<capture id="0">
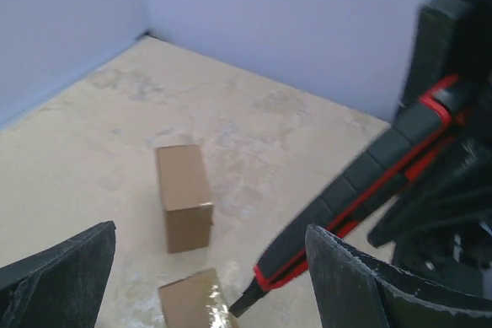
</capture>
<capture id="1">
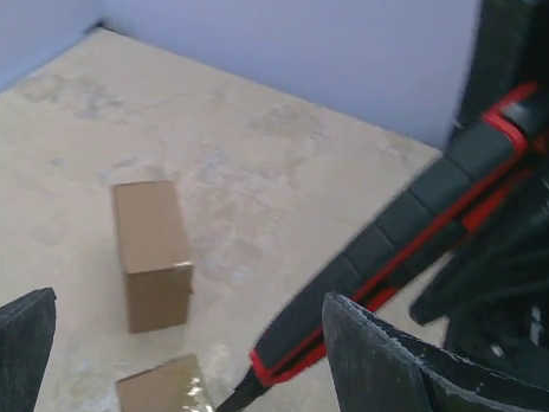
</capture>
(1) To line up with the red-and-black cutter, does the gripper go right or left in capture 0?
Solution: right
